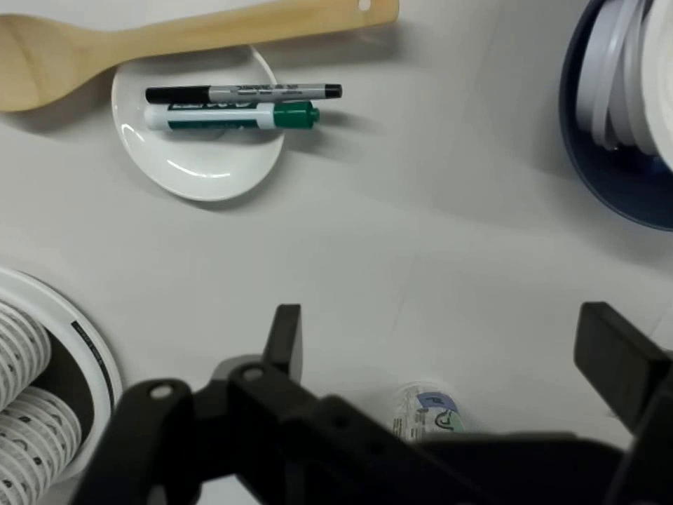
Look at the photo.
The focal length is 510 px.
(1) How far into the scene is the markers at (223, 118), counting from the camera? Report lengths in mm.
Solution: 346 millimetres from the camera.
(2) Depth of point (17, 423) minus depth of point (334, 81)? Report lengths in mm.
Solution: Around 60 millimetres deeper.
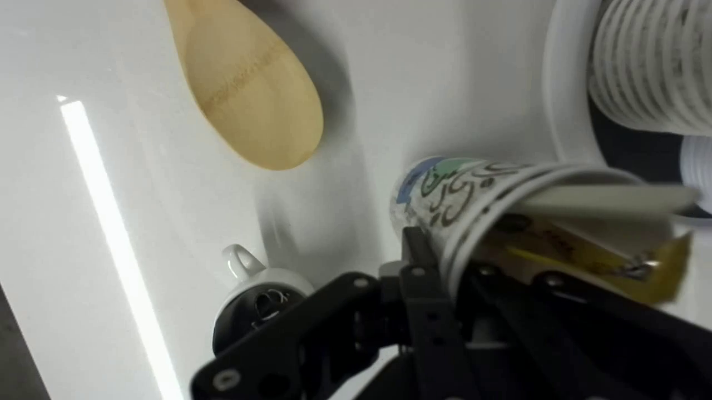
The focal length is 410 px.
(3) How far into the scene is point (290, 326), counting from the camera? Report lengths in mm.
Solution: 101 millimetres from the camera.
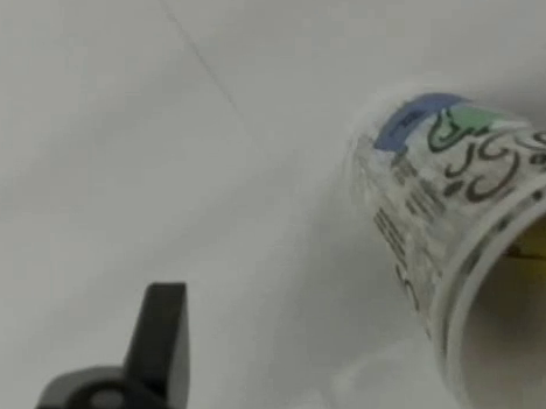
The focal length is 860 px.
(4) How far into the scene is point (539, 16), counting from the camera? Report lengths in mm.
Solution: 337 millimetres from the camera.
